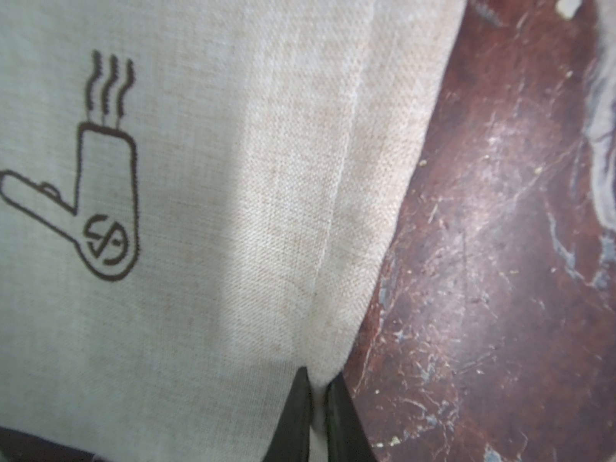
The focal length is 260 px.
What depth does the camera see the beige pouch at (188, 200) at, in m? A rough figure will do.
0.09 m.
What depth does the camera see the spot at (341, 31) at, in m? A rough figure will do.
0.07 m.
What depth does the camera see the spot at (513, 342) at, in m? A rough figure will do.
0.09 m.
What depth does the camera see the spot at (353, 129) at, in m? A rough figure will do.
0.08 m.
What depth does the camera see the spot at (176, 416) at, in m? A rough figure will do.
0.11 m.
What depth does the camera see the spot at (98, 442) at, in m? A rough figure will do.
0.12 m.
